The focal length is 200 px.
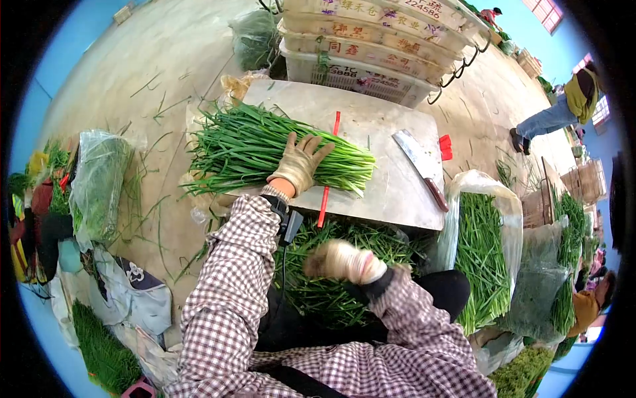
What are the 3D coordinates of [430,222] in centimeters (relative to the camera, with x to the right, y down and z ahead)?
(33.2, 5.3, 52.6)

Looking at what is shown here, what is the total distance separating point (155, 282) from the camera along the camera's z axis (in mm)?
695

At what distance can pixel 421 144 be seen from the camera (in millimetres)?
590

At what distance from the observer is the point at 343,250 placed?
1.231 ft

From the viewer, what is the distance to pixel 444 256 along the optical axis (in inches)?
20.69

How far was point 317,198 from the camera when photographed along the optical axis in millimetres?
514

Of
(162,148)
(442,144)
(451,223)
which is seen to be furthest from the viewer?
(162,148)

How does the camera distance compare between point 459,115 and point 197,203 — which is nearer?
point 197,203

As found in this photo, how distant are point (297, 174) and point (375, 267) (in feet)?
0.770

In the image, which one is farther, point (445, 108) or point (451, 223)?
point (445, 108)

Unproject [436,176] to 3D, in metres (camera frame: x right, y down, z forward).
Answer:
(0.384, -0.089, 0.569)

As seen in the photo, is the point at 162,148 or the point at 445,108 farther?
the point at 445,108

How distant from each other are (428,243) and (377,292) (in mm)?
376

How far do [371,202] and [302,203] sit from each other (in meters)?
0.181

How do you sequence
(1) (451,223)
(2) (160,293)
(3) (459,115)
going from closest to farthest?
(1) (451,223)
(2) (160,293)
(3) (459,115)

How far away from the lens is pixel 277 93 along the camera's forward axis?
0.585 metres

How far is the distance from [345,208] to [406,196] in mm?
184

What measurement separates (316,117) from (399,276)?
1.594 ft

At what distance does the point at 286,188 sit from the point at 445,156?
55.7 cm

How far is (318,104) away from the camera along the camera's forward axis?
0.588 m

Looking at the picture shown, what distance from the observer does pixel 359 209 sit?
0.519 m

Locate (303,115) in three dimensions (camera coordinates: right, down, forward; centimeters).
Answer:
(-4.0, -26.4, 56.9)

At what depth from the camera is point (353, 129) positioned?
22.46 inches
